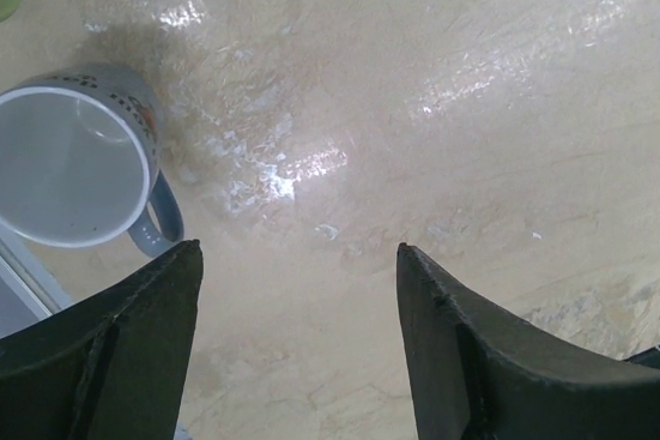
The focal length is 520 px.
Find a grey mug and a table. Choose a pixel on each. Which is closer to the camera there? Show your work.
Grey mug: pixel (56, 166), depth ≈ 22.7 cm
Table: pixel (553, 58), depth ≈ 28.9 cm
Depths: 22.7 < 28.9
Answer: grey mug
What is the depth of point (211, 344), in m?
0.349
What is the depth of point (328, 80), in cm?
28.3
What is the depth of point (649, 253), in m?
0.352
